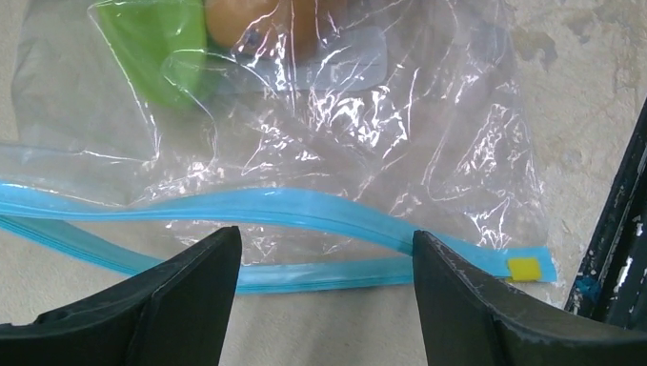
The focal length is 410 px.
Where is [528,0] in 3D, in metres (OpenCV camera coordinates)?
(0.118, -0.105, 0.226)

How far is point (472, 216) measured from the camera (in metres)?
0.197

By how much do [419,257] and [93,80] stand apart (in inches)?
7.77

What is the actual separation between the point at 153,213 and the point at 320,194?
80mm

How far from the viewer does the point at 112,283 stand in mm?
198

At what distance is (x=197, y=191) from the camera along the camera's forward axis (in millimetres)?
206

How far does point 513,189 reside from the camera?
0.199m

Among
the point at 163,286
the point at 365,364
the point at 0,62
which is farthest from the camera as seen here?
the point at 0,62

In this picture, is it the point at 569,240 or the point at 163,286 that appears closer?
the point at 163,286

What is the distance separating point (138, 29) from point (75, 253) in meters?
0.109

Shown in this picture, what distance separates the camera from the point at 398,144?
0.208 m

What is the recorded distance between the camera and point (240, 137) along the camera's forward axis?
0.210 meters

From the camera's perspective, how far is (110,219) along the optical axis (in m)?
0.201

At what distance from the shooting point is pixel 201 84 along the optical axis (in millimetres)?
203

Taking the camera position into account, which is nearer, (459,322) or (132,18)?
(459,322)

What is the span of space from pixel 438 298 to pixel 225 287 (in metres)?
0.067

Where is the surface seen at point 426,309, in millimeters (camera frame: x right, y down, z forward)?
(31, 38, 122)
